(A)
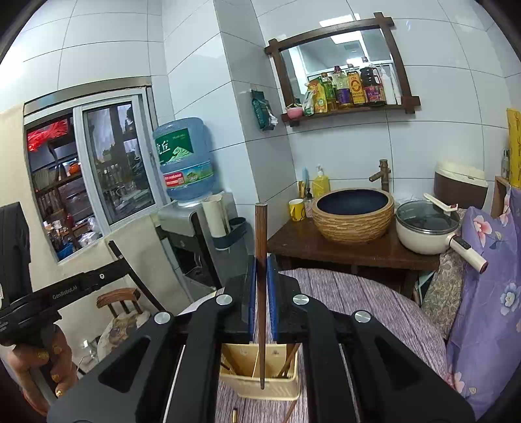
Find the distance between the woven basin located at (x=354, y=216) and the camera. 67.8 centimetres
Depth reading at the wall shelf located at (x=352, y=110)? 79.9 centimetres
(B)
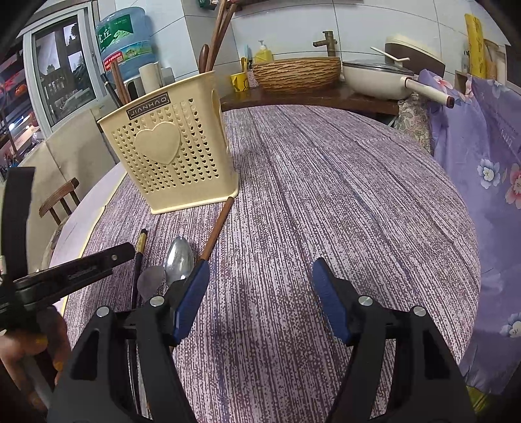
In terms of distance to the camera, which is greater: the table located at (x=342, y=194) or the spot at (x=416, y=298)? the table located at (x=342, y=194)
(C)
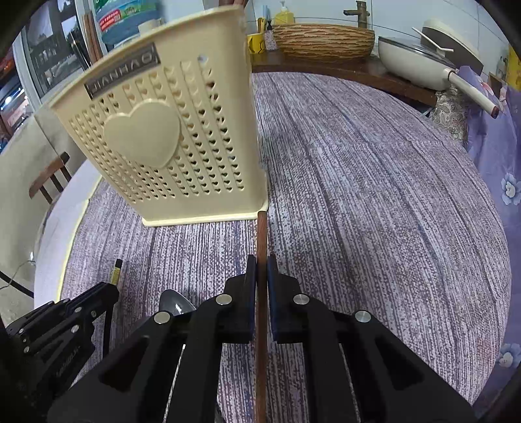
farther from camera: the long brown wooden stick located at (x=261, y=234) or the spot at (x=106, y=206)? the spot at (x=106, y=206)
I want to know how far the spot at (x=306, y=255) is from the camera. 14.7 centimetres
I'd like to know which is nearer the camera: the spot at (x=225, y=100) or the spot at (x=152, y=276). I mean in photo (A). the spot at (x=225, y=100)
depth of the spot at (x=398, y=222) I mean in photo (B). 17.8 centimetres
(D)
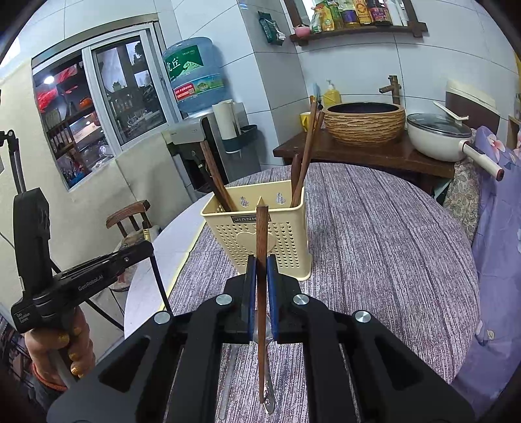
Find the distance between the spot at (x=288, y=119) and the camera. 96.0 centimetres
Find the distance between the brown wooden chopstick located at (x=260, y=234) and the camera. 13.2 centimetres
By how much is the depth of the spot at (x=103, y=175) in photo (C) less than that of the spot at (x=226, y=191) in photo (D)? 19.4 centimetres
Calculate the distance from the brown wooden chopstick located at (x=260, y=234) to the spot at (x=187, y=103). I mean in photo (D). 92.8 centimetres
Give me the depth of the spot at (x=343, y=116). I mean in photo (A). 91.0 centimetres
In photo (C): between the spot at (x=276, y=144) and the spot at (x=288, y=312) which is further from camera the spot at (x=276, y=144)
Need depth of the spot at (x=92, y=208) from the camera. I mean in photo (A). 72.3 centimetres
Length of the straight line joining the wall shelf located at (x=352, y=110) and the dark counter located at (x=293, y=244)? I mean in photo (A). 69.3 centimetres
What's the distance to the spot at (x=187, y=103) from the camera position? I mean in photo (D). 81.3 centimetres
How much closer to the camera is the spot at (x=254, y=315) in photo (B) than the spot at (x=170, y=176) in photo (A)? 69.8 centimetres
